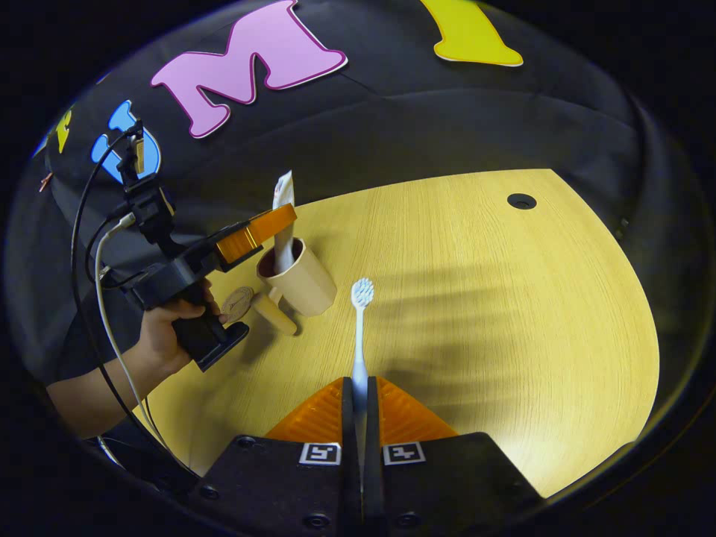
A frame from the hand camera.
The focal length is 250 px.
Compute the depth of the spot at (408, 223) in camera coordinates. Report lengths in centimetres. 41.4 centimetres
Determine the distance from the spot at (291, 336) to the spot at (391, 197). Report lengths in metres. 0.377 metres
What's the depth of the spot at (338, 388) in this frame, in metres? 0.123 metres
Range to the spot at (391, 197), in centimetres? 50.0 centimetres
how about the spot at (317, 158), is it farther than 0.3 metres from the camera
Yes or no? yes
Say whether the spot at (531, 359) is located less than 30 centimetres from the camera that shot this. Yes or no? yes
